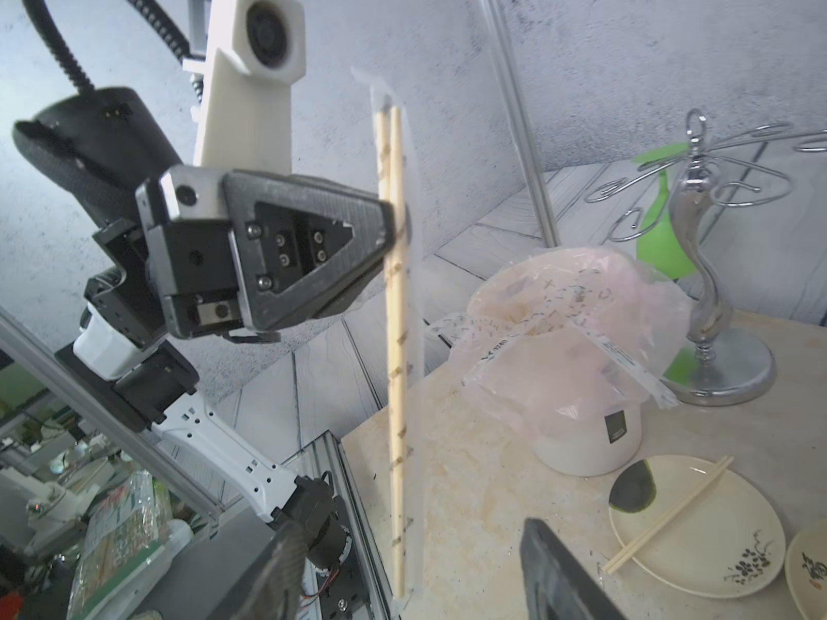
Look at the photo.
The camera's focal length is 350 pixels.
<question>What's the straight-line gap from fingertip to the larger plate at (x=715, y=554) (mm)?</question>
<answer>423 millimetres.</answer>
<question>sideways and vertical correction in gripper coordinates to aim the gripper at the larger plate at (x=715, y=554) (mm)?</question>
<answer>Right by 299 millimetres / down by 254 millimetres.</answer>
